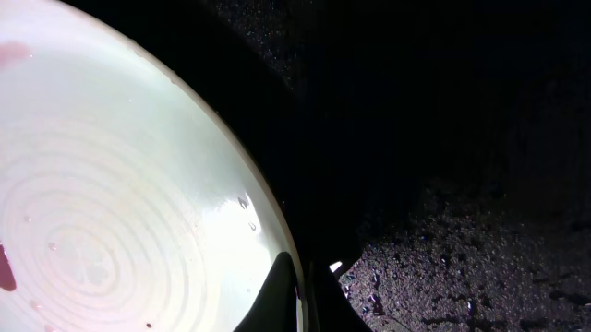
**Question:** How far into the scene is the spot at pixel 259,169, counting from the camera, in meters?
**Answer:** 0.099

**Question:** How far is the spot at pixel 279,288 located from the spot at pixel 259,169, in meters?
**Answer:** 0.041

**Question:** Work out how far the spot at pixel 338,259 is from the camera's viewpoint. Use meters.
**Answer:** 0.102

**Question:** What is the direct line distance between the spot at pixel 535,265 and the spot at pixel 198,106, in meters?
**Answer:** 0.115

